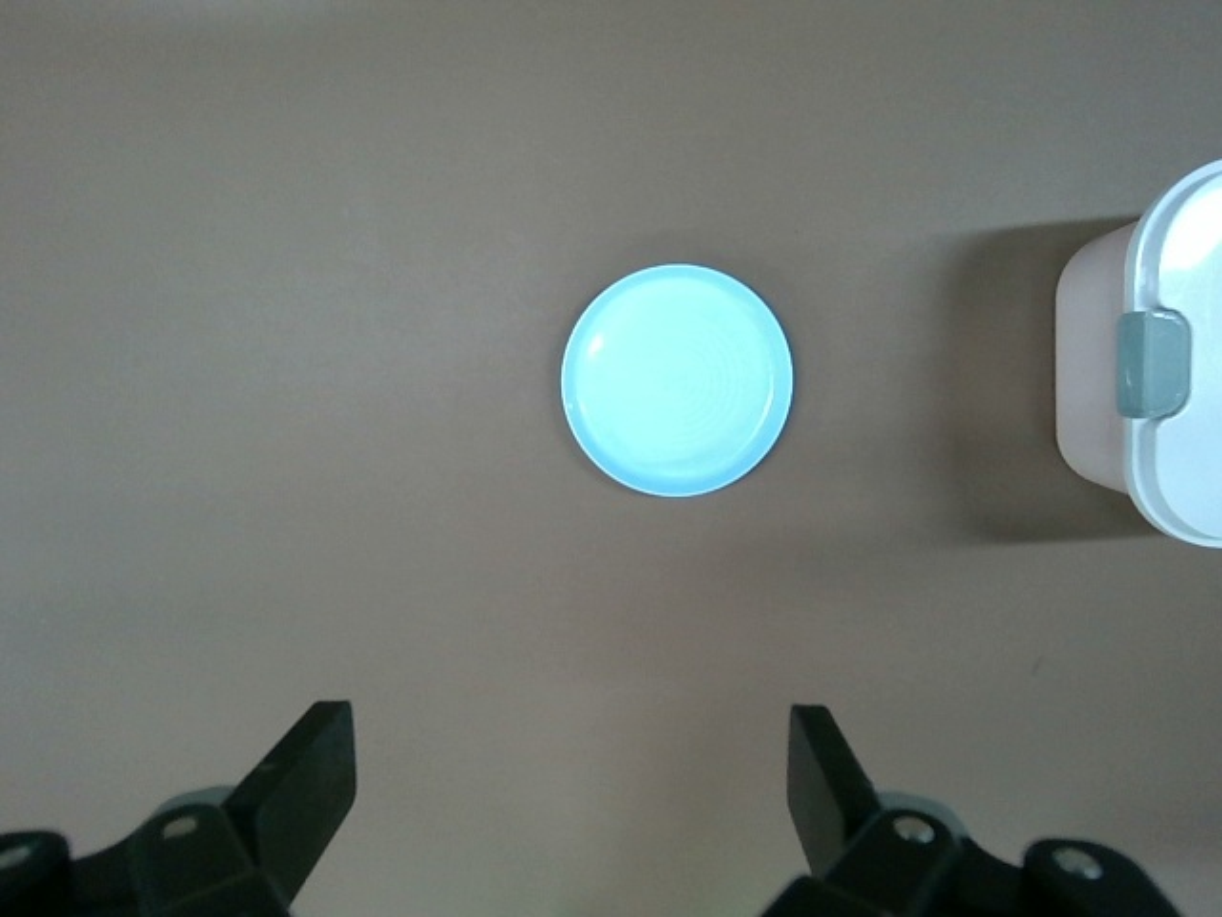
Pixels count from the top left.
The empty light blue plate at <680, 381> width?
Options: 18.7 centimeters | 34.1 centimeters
18.7 centimeters

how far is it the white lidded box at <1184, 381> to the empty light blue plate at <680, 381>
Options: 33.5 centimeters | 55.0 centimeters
33.5 centimeters

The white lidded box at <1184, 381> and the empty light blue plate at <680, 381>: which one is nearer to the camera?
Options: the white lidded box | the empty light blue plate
the white lidded box

